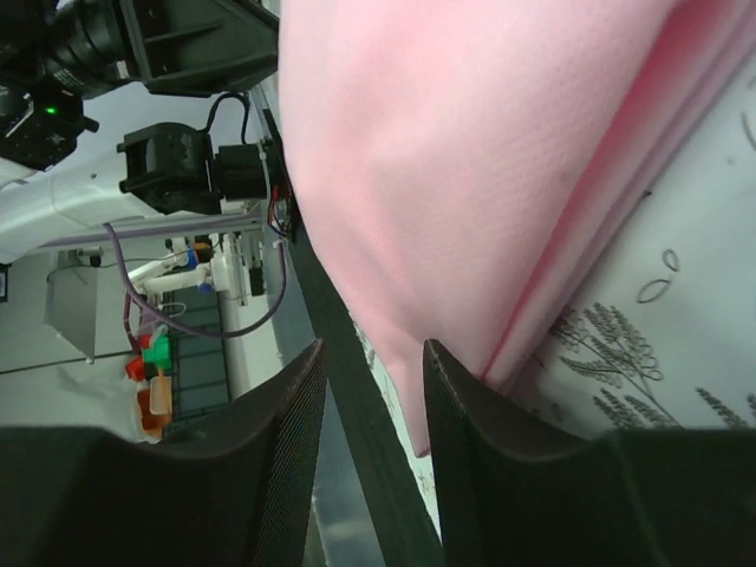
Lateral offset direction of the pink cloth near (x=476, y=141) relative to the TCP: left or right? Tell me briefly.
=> Should be right.
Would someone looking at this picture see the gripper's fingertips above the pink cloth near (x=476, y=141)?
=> No.
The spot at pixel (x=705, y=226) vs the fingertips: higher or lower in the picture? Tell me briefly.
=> In the picture, the spot at pixel (x=705, y=226) appears higher than the fingertips.
